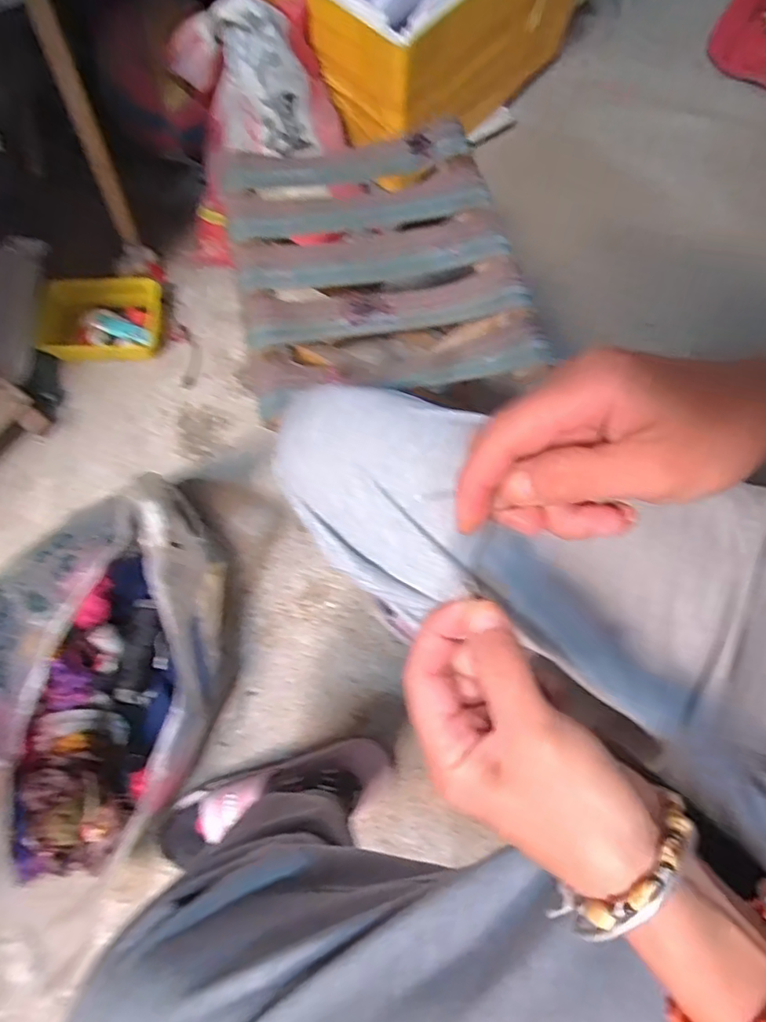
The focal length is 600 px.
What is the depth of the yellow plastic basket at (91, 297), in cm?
87.0
